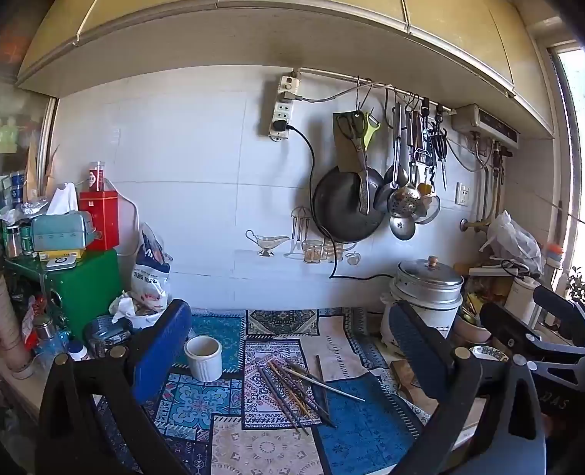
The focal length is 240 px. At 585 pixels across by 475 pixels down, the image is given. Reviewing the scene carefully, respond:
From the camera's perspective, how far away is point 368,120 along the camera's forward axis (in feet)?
1.88

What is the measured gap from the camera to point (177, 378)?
0.46 meters

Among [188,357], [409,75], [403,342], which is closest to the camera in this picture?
[403,342]

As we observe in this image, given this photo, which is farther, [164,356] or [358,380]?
[358,380]

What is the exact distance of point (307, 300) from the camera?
767mm

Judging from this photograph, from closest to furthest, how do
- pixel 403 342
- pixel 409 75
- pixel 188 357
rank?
pixel 403 342 < pixel 188 357 < pixel 409 75

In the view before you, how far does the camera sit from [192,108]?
1.939 feet

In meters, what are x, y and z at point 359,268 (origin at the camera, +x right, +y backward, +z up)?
(0.224, -0.762, -0.105)

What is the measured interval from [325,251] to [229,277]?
1.027 ft

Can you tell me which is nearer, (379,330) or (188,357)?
(188,357)

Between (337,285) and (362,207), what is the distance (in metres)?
0.29

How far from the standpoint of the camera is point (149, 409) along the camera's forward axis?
0.34m

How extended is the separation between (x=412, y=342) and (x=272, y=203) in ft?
2.05

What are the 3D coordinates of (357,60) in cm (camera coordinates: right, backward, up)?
(17.7, -48.3, 47.4)

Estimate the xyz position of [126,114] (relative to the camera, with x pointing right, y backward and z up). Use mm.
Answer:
(-550, -561, 409)

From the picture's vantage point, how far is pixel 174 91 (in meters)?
0.57

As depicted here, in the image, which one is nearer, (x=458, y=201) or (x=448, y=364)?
(x=448, y=364)

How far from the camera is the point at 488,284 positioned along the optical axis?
68.7cm

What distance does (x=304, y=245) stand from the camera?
0.72 m

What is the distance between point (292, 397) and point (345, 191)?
542 millimetres

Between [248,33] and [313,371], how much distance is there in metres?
0.88

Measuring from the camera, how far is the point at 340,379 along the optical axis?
1.747 ft

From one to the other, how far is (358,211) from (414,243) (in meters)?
0.29
